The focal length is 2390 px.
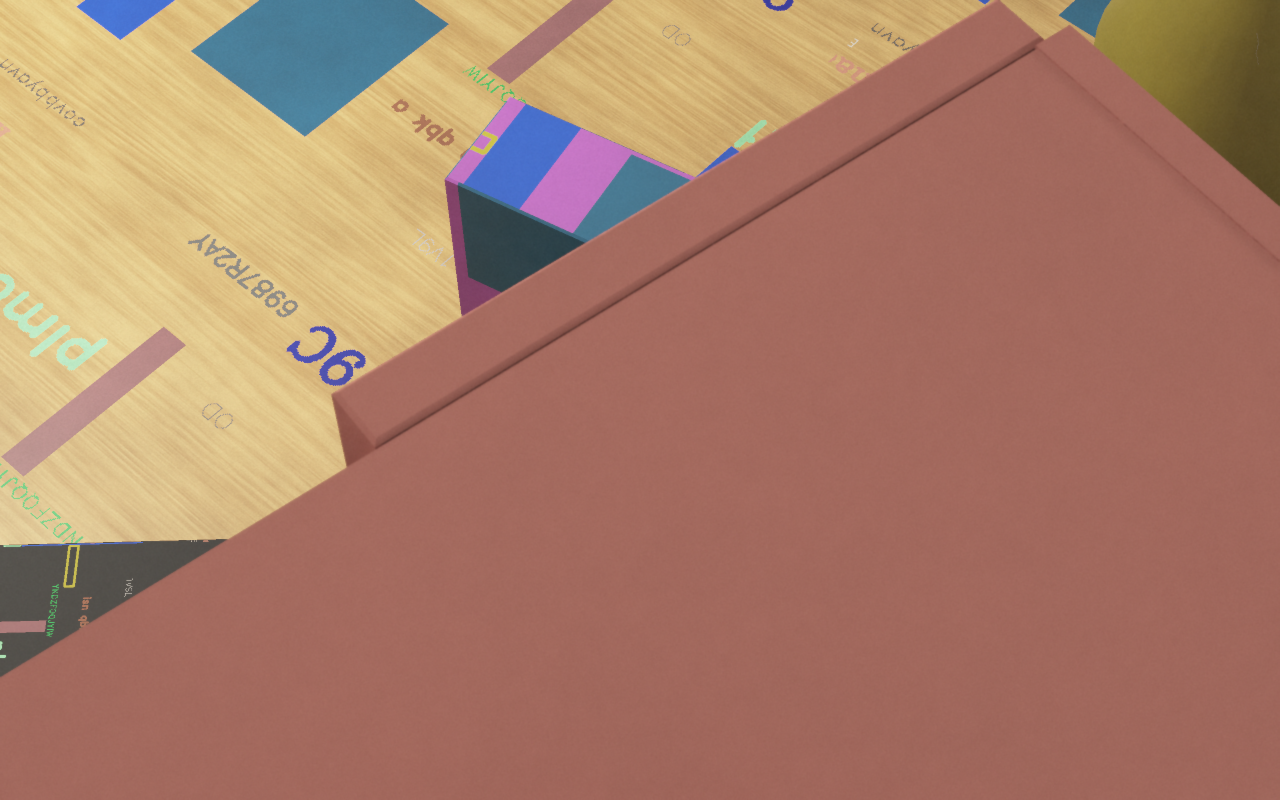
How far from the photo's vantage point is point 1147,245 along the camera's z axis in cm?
43.2

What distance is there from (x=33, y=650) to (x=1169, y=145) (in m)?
0.478

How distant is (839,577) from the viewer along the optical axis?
39.5 centimetres

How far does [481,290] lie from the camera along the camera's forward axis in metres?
0.787

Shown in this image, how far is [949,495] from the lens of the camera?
0.403m

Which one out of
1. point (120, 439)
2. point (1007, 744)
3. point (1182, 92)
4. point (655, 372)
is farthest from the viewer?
point (120, 439)

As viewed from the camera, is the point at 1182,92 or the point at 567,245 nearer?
the point at 1182,92

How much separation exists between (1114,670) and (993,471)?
0.135ft

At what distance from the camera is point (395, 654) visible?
388 mm

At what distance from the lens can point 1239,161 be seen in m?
0.680

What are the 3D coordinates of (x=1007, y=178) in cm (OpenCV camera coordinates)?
(6.8, -4.1, 44.1)

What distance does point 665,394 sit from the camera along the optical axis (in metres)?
0.415

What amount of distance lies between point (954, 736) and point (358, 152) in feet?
2.147

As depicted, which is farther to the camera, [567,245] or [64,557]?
[64,557]

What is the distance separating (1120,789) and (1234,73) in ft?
1.133

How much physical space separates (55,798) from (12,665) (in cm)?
43.3

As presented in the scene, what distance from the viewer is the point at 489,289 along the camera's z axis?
78.4cm

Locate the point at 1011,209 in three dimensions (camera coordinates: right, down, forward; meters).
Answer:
(0.068, -0.035, 0.437)

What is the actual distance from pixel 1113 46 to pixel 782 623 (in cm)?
35.8

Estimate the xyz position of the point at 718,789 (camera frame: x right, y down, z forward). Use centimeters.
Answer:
(1.2, 6.1, 37.4)

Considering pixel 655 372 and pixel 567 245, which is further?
pixel 567 245

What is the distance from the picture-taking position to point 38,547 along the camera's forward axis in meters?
0.816

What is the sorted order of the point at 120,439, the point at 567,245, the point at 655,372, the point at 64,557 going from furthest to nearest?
the point at 120,439 > the point at 64,557 > the point at 567,245 > the point at 655,372
